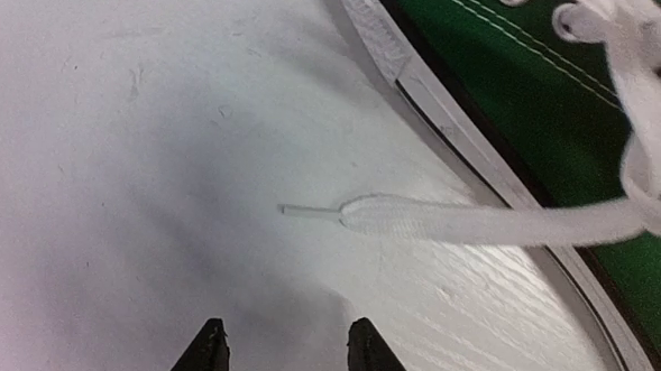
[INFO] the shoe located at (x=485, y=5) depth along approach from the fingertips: 2 cm
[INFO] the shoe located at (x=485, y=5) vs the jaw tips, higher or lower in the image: higher
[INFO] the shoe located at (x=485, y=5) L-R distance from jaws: right 4 cm
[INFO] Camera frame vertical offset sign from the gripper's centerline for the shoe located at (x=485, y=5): up
